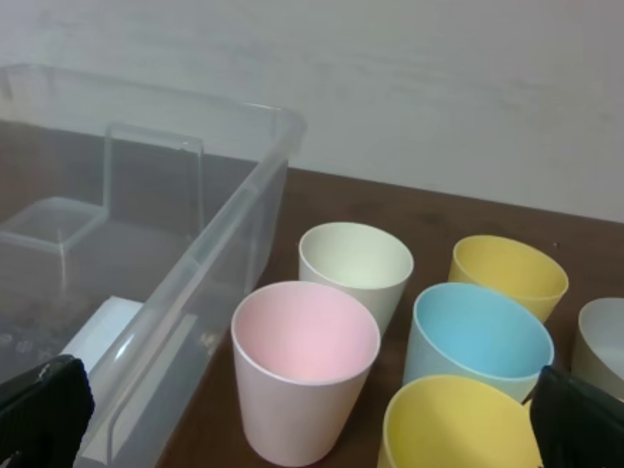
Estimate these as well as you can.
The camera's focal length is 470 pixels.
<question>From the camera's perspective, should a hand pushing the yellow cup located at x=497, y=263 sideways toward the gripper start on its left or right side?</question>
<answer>Right.</answer>
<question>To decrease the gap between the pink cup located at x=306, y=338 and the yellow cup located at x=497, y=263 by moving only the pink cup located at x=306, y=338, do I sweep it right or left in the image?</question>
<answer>Right.</answer>
